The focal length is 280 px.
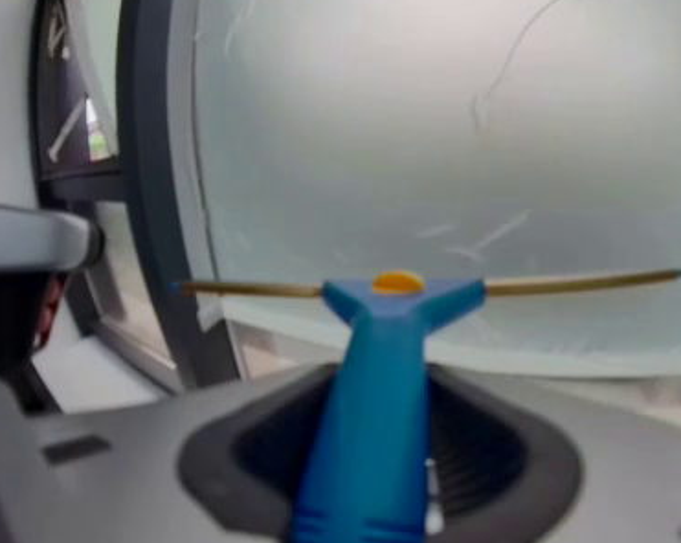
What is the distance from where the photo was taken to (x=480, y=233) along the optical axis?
0.321 meters

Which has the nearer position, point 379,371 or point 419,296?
point 379,371

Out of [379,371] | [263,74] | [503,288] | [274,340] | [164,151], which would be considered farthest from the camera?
[274,340]

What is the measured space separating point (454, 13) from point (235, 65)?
34.0 centimetres

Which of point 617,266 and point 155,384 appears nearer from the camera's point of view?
point 617,266

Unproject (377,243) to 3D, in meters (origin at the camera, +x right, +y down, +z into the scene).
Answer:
(0.052, -0.040, 0.388)

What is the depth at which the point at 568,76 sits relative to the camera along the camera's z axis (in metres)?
0.198

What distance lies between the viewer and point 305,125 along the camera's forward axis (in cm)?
35.9

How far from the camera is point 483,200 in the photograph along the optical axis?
30.3 centimetres

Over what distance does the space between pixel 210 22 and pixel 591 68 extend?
0.587 meters

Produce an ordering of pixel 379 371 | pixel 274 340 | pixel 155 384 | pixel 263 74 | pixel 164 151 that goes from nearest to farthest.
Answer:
pixel 379 371
pixel 263 74
pixel 164 151
pixel 274 340
pixel 155 384

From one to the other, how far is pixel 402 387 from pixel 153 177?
50.2 centimetres

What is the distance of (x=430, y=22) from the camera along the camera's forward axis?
237mm

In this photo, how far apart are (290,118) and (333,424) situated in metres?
0.393

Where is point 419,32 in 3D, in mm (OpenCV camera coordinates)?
(88, -287, 247)

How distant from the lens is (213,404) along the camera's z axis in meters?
0.075

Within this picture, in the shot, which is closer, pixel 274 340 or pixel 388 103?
pixel 388 103

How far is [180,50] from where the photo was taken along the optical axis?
0.366 meters

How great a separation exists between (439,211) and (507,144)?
4.72 inches

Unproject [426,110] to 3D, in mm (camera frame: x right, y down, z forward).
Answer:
(102, -194, 286)

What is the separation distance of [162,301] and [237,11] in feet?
1.739

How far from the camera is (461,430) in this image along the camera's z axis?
0.274 feet

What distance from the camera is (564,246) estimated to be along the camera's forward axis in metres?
0.280
